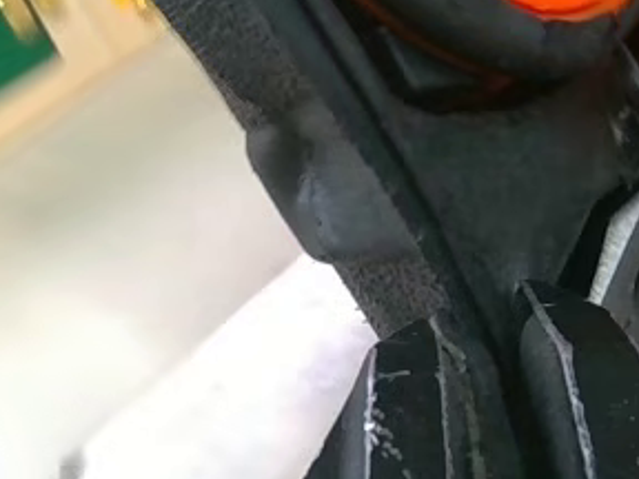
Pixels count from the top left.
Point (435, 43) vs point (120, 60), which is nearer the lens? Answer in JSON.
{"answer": "point (435, 43)"}
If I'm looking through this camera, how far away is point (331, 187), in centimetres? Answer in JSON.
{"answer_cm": 9.7}
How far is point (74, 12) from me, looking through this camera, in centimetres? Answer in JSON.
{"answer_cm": 34.4}
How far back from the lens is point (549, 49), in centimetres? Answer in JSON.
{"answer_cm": 9.7}
